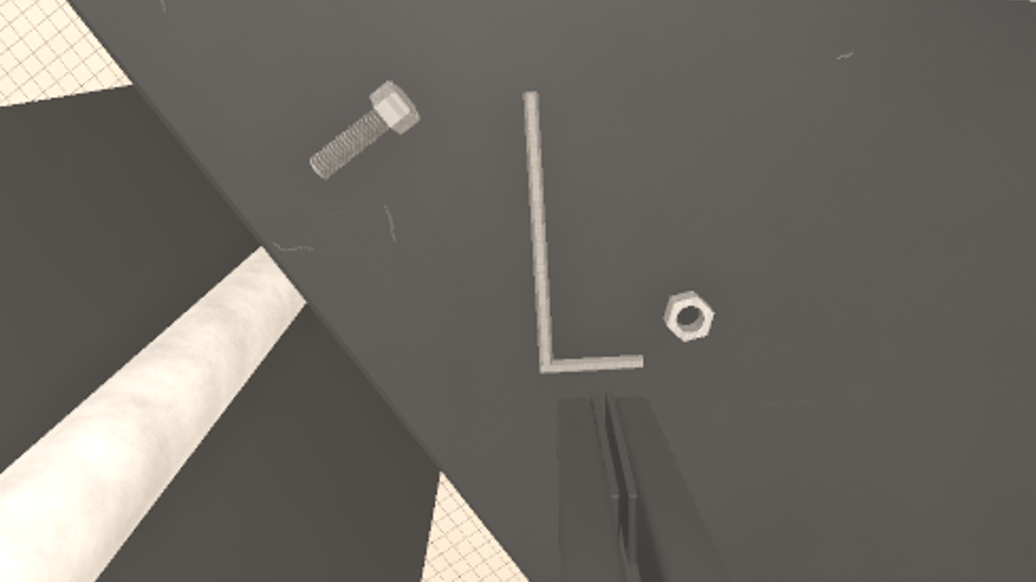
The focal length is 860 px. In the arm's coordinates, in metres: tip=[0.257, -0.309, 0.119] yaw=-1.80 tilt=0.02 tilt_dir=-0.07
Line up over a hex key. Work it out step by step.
Hex key: pixel (542, 260)
Where the gripper would land: (567, 248)
Error right in the picture ~ -0.006 m
Error up in the picture ~ -0.002 m
Picture right, in the arm's axes = (cos(yaw), sin(yaw)) = (cos(-1.80), sin(-1.80)) = (-0.227, -0.974)
Picture up, in the arm's axes = (-sin(yaw), cos(yaw)) = (0.974, -0.227)
Move = error right * picture right + error up * picture up = -0.006 * (-0.227, -0.974) + (-0.002) * (0.974, -0.227) = (-0.001, 0.006) m
Target = tip + move = (0.257, -0.309) + (-0.001, 0.006) = (0.256, -0.303) m
Length of the move = sqrt((-0.001)**2 + 0.006**2) = 0.006 m
Lined up to begin with (within 0.02 m)? 0.006 < 0.02, so yes
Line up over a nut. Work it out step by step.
Nut: pixel (697, 326)
Where the gripper would land: (567, 248)
Error right in the picture ~ 0.029 m
Error up in the picture ~ -0.019 m
Picture right, in the arm's axes = (cos(yaw), sin(yaw)) = (cos(-1.80), sin(-1.80)) = (-0.227, -0.974)
Picture up, in the arm's axes = (-sin(yaw), cos(yaw)) = (0.974, -0.227)
Move = error right * picture right + error up * picture up = 0.029 * (-0.227, -0.974) + (-0.019) * (0.974, -0.227) = (-0.025, -0.024) m
Target = tip + move = (0.257, -0.309) + (-0.025, -0.024) = (0.232, -0.333) m
Length of the move = sqrt((-0.025)**2 + (-0.024)**2) = 0.035 m
Lined up to begin with (within 0.02 m)? 0.035 >= 0.02, so no
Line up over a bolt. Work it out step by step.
Bolt: pixel (368, 128)
Where the gripper would land: (567, 248)
Error right in the picture ~ -0.043 m
Error up in the picture ~ 0.029 m
Picture right, in the arm's axes = (cos(yaw), sin(yaw)) = (cos(-1.80), sin(-1.80)) = (-0.227, -0.974)
Picture up, in the arm's axes = (-sin(yaw), cos(yaw)) = (0.974, -0.227)
Move = error right * picture right + error up * picture up = -0.043 * (-0.227, -0.974) + 0.029 * (0.974, -0.227) = (0.038, 0.035) m
Target = tip + move = (0.257, -0.309) + (0.038, 0.035) = (0.295, -0.274) m
Length of the move = sqrt(0.038**2 + 0.035**2) = 0.052 m
Lined up to begin with (within 0.02 m)? 0.052 >= 0.02, so no
